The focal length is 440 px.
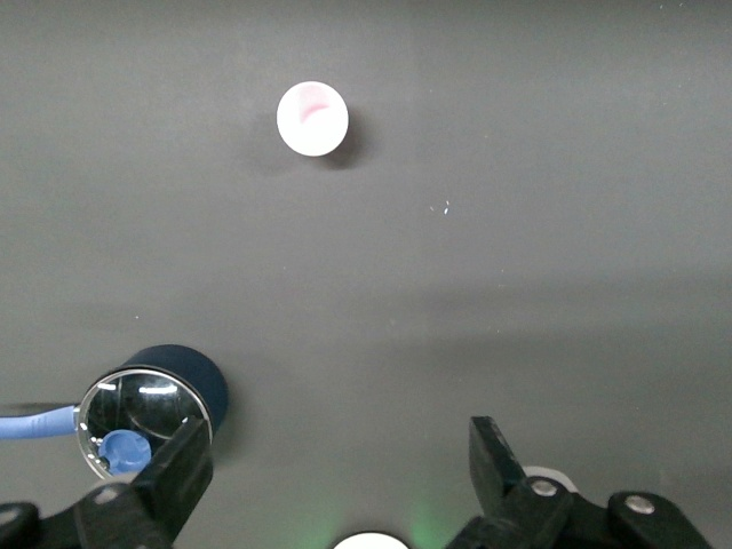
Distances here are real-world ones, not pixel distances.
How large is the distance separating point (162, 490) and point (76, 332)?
2.024 ft

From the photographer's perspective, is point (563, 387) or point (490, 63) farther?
point (563, 387)

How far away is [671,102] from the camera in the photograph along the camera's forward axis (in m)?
0.547

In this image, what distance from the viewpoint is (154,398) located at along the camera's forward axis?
1.824ft

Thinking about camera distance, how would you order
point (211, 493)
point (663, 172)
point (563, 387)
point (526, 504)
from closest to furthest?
point (526, 504), point (663, 172), point (563, 387), point (211, 493)

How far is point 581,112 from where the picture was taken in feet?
1.804

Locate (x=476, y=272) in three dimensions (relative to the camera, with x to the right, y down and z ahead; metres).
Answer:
(0.144, -0.009, 0.599)

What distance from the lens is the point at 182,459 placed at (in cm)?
13.0

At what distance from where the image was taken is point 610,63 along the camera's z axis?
0.537m

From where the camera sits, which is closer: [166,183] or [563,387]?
[166,183]

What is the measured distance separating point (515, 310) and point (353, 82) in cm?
36.6

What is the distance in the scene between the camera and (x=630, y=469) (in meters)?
0.670

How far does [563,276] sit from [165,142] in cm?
55.1

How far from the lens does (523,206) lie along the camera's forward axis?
1.896ft

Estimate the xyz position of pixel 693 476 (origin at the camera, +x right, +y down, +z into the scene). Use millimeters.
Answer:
(496, 302, 673)

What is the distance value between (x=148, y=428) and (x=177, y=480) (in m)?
0.506

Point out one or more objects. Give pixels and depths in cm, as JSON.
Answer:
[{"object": "blue pot", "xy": [170, 372], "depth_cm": 55.4}, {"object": "cup", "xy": [312, 116], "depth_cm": 52.3}]

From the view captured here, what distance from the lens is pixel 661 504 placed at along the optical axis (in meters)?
0.094
